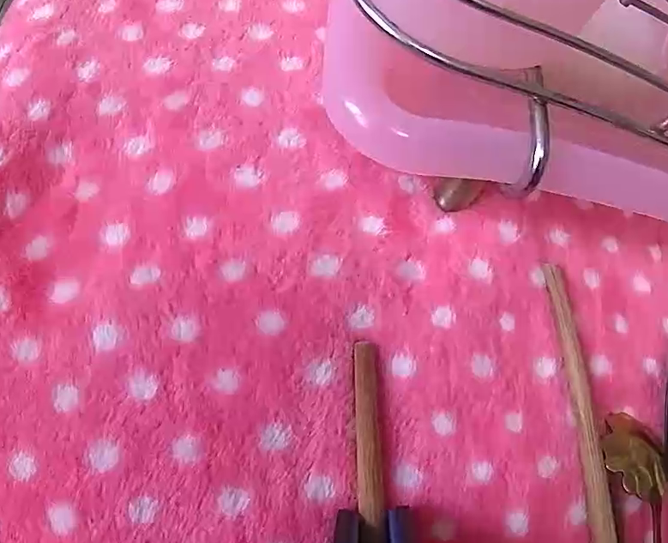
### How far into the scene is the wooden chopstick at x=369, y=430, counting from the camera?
4.6 inches

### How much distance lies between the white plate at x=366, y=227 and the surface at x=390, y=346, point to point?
I don't see any white plate in this image.

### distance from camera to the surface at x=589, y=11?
3.9 inches

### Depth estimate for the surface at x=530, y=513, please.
4.7 inches

